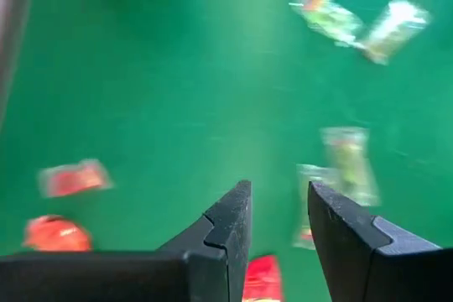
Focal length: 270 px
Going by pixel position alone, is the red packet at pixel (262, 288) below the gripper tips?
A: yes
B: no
A: yes
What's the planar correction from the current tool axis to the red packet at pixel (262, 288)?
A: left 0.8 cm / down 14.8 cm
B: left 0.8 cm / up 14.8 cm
A: left 0.8 cm / down 14.8 cm
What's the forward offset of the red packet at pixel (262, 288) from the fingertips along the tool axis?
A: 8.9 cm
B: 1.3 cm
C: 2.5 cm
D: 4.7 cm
A: 8.9 cm
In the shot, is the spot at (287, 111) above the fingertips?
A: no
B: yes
B: yes
